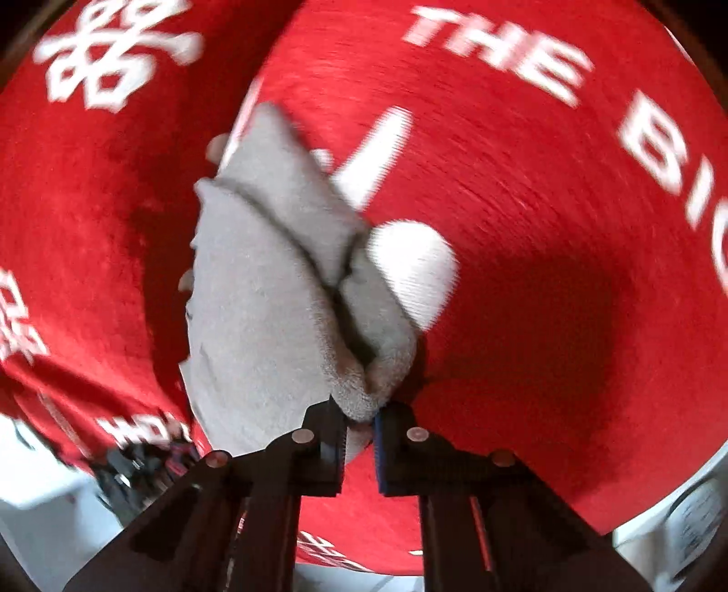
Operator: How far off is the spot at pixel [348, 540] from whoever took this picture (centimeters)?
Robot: 21.5 centimeters from the camera.
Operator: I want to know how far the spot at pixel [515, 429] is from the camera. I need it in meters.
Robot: That's 0.103 meters.
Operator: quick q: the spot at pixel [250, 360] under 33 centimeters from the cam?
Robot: yes
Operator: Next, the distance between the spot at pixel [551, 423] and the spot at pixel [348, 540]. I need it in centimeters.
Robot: Approximately 24.1 centimeters.
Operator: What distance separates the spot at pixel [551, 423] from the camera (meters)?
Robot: The camera is 0.093 meters from the spot at pixel [551, 423].
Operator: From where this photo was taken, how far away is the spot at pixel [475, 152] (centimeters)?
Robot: Approximately 9.3 centimeters.
